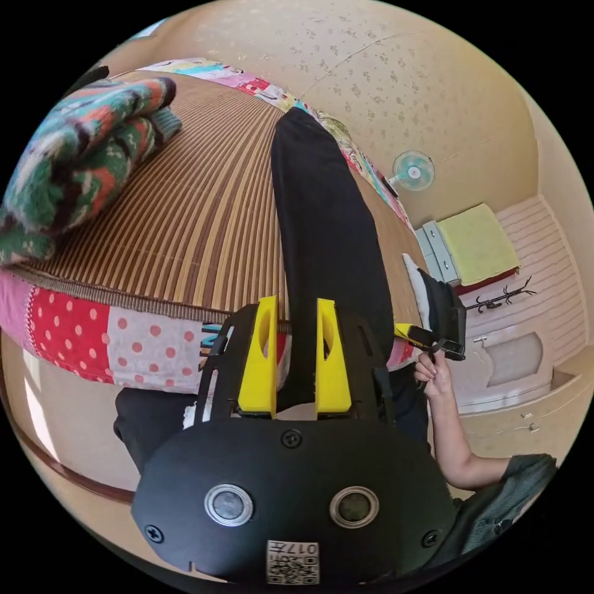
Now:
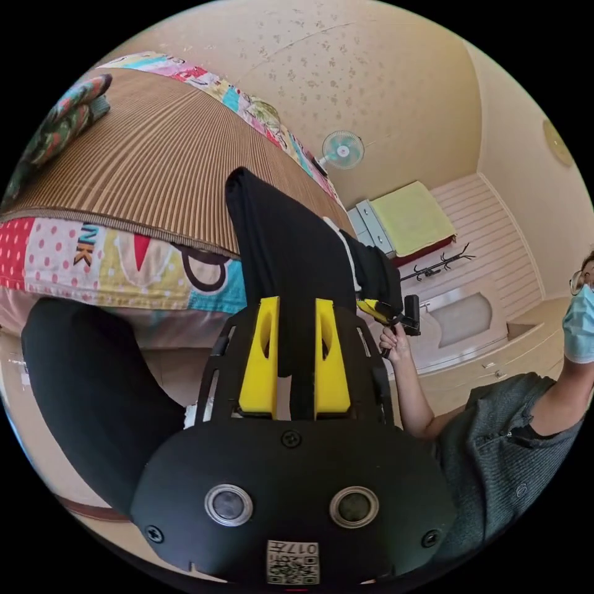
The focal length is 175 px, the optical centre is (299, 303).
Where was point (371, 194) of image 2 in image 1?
[438, 215]
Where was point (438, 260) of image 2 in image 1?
[500, 292]
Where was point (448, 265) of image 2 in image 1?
[509, 299]
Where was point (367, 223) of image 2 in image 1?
[433, 246]
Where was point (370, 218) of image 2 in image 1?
[437, 240]
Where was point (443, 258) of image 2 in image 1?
[505, 291]
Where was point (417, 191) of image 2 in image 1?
[483, 214]
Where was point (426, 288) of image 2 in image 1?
[486, 321]
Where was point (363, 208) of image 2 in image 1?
[430, 230]
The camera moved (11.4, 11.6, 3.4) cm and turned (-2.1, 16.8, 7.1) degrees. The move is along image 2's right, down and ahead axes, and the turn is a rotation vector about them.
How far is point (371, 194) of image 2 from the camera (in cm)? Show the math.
Match in image 1: (438, 215)
Lens distortion: too large to triangulate
Depth ≈ 219.9 cm
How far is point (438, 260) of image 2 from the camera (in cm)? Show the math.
Match in image 1: (500, 292)
Lens distortion: too large to triangulate
Depth ≈ 199.9 cm
